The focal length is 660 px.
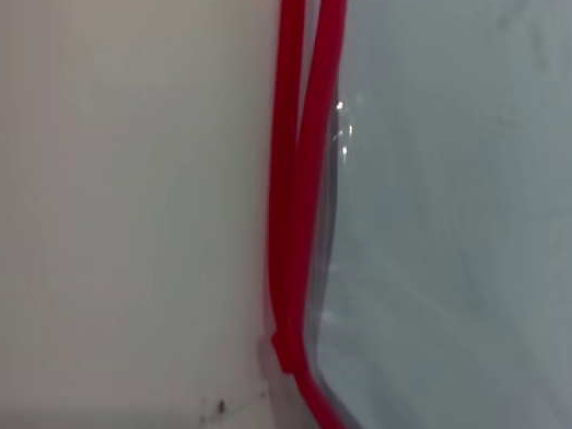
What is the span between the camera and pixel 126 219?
7.01 inches

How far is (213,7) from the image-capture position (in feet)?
0.633

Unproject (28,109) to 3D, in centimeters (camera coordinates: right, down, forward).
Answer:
(-6.6, -2.7, 17.1)

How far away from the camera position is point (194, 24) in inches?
7.49

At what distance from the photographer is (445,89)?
0.216 m

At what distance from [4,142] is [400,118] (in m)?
0.115

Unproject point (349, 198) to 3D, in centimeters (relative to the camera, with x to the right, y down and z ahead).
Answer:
(1.9, -0.5, 19.8)

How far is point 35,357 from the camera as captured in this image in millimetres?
167

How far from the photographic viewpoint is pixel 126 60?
0.182 meters

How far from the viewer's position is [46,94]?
0.173 metres

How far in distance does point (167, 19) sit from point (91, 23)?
0.021 m

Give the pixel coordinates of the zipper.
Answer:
(298, 160)

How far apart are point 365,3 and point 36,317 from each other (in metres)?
0.133

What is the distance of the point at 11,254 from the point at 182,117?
58 millimetres

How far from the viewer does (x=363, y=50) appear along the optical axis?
0.673 ft
